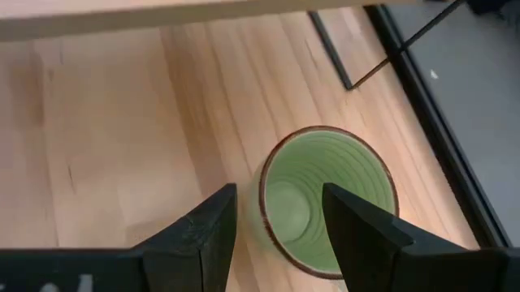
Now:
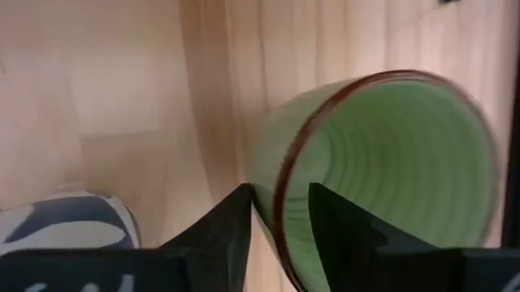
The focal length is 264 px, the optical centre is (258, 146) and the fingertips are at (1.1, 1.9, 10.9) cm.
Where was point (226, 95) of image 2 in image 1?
[223, 178]
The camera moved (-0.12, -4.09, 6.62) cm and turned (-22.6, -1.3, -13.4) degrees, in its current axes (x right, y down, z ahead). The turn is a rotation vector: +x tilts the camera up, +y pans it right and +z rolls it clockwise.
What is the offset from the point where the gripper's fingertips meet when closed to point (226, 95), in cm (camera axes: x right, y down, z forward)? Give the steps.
Match in image 1: (223, 178)
Lens distortion: small
With the camera's turn undone = (223, 178) rotated by (22.6, 1.3, 13.4) degrees = (234, 64)
Parallax in y = 64 − 95 = -31 px
Pixels from centre = 64 − 146 = -82 px
Depth = (focal length × move down − pixels from centre × move ahead) ÷ parallax = (264 × (-4.09) − (-82) × 6.62) ÷ (-31) = (-1079.76 − (-542.84)) ÷ (-31) = -536.92 ÷ (-31) = 17.3 cm
Right of the camera = (x − centre x) × depth ÷ focal length = (226 − 258) × 17.3 ÷ 264 = -2.1 cm
Down from the camera = (y − centre y) × depth ÷ focal length = (95 − 146) × 17.3 ÷ 264 = -3.3 cm
From the fingertips = (right, down, depth) − fingertips = (-2.1, -3.3, 17.3) − (1.1, 1.9, 10.9) = (-3.2, -5.2, 6.4) cm
Between the fingers? no
